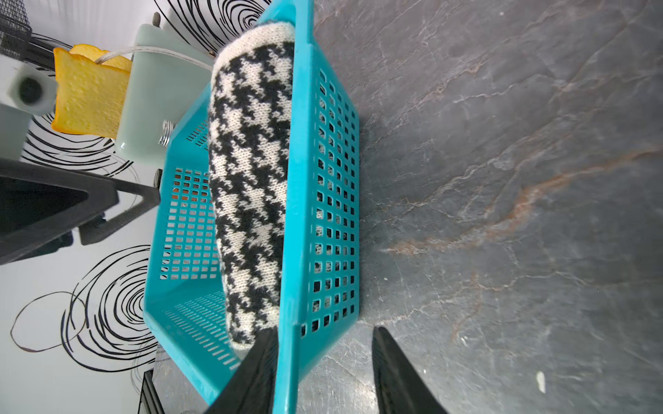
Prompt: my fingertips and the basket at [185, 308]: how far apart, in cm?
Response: Around 25.8 cm, I'd say.

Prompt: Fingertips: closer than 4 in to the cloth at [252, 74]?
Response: no

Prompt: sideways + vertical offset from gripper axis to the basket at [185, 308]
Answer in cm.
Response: Shift 17.0 cm to the left and 13.9 cm down.

